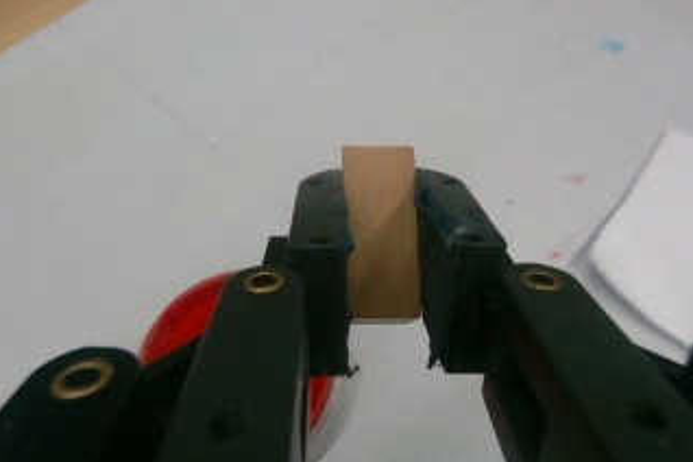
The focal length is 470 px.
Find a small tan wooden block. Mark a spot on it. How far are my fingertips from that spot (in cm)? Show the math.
Where the fingertips would meet: at (374, 221), depth ≈ 10.8 cm
Small tan wooden block: at (382, 266), depth ≈ 10.3 cm
Forward = object depth − fingertip depth = 10.3 − 10.8 = -0.5 cm
Right of the fingertips ≈ 0.2 cm
Down from the fingertips ≈ 1.0 cm
Total distance = √(forward² + right² + down²) = √((-0.5)² + 0.2² + 1.0²) = 1.1 cm
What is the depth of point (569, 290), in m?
0.076
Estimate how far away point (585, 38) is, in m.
0.267
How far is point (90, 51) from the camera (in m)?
0.279
